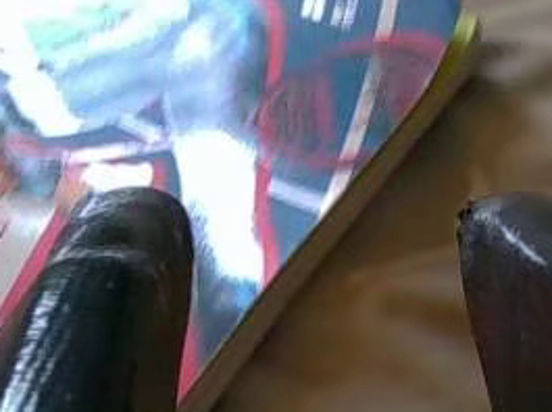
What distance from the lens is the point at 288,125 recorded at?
0.21m

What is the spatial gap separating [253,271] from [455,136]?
0.220 feet

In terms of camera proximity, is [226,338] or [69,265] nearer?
[69,265]

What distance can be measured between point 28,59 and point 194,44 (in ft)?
0.17

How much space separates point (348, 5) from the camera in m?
0.23

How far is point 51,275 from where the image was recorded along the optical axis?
72mm

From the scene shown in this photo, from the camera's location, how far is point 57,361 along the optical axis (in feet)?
0.21

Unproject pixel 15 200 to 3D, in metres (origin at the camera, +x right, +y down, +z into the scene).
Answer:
(-0.068, -0.001, 0.219)

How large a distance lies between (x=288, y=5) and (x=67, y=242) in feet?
0.56

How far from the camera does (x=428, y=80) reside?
0.689ft

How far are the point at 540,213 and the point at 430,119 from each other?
0.425 feet

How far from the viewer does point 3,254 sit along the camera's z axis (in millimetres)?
210

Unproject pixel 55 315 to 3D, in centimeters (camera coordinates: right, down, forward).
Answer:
(-1.7, 0.9, 6.6)

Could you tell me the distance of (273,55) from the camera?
0.749ft

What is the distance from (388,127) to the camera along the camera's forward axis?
20.5cm

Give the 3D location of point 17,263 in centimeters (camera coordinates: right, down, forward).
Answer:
(-6.3, 1.4, 20.7)

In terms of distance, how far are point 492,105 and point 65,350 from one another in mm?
177

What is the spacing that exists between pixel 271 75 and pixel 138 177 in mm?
45

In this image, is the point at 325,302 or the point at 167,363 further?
the point at 325,302

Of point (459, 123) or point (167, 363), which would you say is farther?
point (459, 123)

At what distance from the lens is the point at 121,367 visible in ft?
0.21
